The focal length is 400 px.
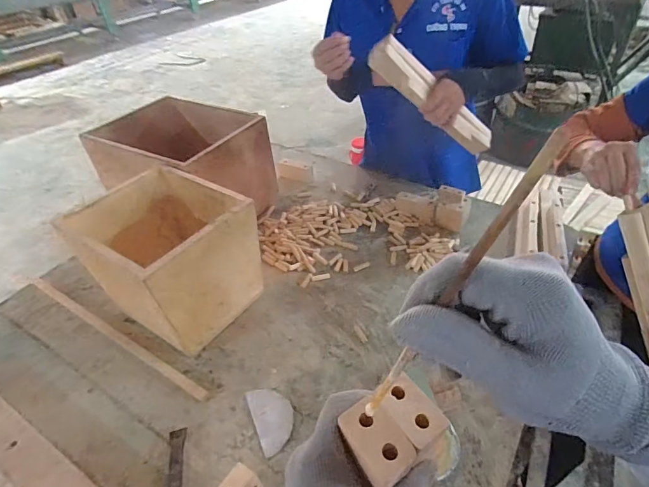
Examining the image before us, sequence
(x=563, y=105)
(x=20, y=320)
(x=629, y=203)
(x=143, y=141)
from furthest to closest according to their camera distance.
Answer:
(x=563, y=105) > (x=143, y=141) > (x=20, y=320) > (x=629, y=203)

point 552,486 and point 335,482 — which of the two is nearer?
point 335,482

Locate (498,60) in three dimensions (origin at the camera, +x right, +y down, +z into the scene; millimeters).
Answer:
(405, -426, 906)

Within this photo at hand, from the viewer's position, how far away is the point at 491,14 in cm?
87.1

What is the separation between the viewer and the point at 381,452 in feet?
0.806

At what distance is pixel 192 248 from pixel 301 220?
425 millimetres

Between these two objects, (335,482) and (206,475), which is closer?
(335,482)

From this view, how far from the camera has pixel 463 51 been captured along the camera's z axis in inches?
35.98

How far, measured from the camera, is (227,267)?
28.46 inches

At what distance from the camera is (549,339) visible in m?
0.161

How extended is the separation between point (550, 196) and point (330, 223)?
54.9cm

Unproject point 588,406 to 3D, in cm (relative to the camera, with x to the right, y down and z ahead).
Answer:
(11.4, 7.0, 16.5)

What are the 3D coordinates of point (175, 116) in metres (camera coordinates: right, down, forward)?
(-0.388, -0.337, 1.107)

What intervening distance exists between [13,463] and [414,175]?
3.340 ft

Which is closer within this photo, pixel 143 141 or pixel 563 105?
pixel 143 141

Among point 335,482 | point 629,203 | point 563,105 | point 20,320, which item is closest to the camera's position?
point 335,482

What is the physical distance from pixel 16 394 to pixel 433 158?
39.31 inches

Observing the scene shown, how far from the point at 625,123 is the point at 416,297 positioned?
2.476 ft

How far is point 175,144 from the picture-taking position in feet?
3.718

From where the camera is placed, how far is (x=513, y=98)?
250.0cm

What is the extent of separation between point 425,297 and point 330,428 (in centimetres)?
13.7

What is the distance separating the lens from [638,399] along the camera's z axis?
0.171 metres

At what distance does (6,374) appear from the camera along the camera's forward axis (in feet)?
2.542
